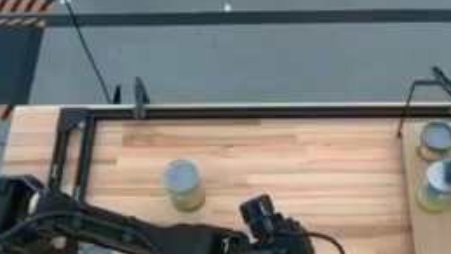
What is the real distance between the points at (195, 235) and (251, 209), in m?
0.15
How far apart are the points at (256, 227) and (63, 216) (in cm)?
29.4
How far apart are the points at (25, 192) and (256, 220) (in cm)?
32.0
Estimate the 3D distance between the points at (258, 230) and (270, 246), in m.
0.06
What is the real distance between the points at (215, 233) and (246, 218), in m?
0.12
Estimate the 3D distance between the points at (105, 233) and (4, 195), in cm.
13.6
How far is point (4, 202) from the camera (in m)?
0.68
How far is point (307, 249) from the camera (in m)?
0.78
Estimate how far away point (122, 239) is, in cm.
67.7
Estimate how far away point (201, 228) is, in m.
0.73
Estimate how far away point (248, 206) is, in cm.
84.7
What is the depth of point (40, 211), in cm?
64.7
